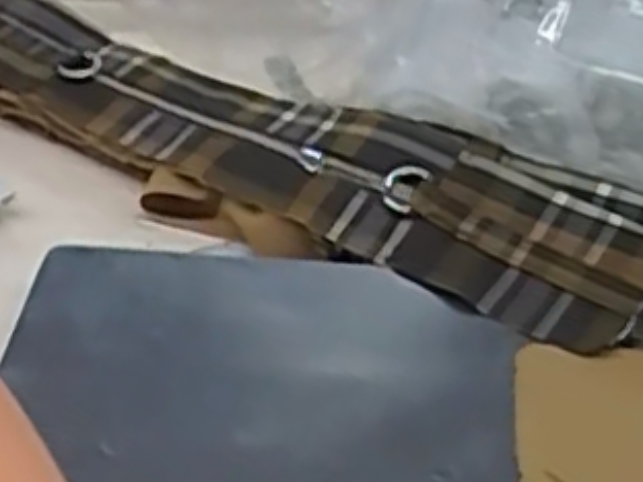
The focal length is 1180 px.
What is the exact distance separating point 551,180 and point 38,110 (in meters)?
0.275

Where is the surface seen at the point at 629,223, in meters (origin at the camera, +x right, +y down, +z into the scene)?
(0.134, -0.008, 0.513)

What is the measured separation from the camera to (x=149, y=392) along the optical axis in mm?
457

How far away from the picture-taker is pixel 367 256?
529mm

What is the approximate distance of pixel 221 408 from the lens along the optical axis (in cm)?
45.2

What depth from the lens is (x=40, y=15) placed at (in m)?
0.687

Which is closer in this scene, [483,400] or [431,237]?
[483,400]

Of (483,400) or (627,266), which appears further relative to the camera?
(627,266)

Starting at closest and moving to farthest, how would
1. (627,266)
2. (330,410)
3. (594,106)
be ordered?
(330,410) → (627,266) → (594,106)

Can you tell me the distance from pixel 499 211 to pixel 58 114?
9.60 inches

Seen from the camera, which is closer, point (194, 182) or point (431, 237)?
point (431, 237)

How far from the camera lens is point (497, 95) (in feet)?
1.842

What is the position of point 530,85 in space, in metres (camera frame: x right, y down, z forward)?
(0.098, -0.072, 0.557)

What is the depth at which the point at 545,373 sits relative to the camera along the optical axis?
1.541 feet

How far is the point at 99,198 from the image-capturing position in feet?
1.964

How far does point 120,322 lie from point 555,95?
0.230 m

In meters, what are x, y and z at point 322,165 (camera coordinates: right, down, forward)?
(0.000, -0.035, 0.556)

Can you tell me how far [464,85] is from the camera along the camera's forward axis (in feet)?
1.866

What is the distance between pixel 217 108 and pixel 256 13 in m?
0.113

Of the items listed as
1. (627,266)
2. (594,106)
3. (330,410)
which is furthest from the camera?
(594,106)

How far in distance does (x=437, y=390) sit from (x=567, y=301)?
3.05 inches

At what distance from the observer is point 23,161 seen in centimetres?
63.2

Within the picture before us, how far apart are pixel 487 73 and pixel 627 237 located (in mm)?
109
